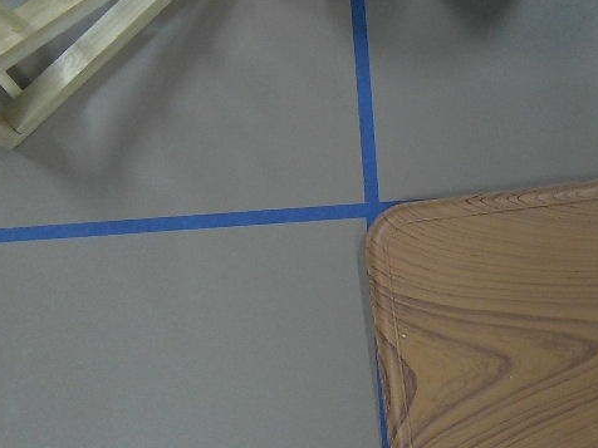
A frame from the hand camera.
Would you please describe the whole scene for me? A plain grey surface is marked with crossing strips of blue tape. A tray-like object with a brown wood-grain pattern and a rounded corner lies at the lower right, and part of a pale wooden slatted frame shows at the top left. Soft shadows fall on the surface near the top.
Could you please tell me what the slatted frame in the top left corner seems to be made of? It seems to be made of pale wood.
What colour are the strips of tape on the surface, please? Blue
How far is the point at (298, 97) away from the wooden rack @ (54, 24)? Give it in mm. approx. 160 mm
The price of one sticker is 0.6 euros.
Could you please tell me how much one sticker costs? One sticker costs 0.6 euros.
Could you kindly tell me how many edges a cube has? Twelve edges
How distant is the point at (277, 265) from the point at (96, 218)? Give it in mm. approx. 134 mm
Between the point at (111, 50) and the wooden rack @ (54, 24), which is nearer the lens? the wooden rack @ (54, 24)
